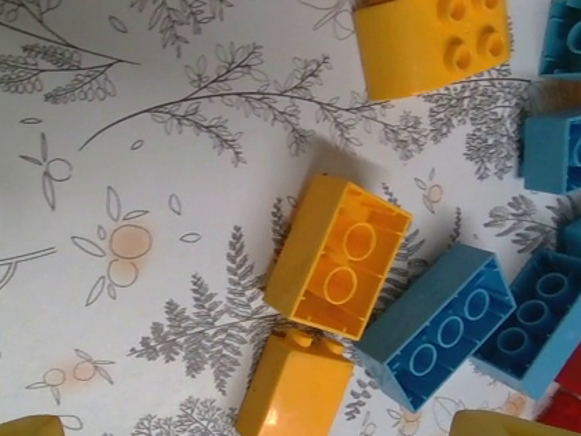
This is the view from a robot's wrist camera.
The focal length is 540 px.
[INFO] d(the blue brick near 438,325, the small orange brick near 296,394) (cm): 6
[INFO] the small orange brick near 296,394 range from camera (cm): 19
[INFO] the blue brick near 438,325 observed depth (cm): 21
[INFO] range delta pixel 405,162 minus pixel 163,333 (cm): 4
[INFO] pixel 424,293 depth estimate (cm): 21
